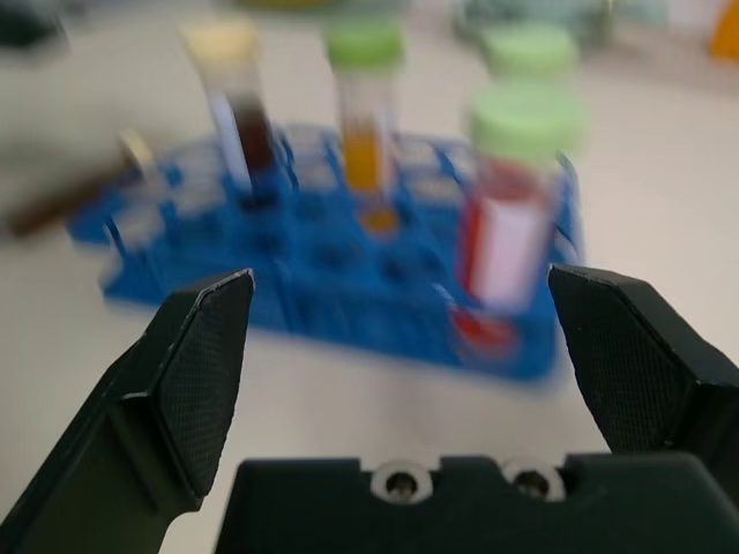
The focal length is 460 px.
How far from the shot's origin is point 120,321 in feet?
0.784

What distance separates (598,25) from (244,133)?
437 millimetres

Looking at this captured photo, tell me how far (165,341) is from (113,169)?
0.294 meters

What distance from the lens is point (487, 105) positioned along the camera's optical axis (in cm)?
13.8

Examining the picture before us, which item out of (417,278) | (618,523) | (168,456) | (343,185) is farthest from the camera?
(343,185)

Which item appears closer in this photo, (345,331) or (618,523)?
(618,523)

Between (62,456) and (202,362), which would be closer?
(62,456)

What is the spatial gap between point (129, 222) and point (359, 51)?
0.475 ft

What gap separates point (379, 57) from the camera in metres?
0.188

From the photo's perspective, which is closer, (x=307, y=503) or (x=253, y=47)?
(x=307, y=503)

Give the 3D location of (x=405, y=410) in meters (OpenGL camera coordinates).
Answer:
(0.016, -0.057, -0.192)

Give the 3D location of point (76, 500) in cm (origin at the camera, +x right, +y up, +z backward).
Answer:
(-3.4, -2.6, -5.2)

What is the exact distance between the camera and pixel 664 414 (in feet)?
0.216

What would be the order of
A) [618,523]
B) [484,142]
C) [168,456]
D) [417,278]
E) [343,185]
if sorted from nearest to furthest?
[618,523], [168,456], [484,142], [417,278], [343,185]

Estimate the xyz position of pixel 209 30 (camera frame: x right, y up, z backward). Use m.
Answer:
(-0.074, 0.115, -0.212)

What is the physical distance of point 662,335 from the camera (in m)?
0.067

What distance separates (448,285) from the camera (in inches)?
7.38

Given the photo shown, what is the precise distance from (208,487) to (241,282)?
0.040 m

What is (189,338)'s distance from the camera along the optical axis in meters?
0.071

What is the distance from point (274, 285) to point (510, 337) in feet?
0.331

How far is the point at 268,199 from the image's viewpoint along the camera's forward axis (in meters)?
0.242

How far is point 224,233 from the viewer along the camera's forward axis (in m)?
0.223

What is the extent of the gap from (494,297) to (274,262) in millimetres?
96
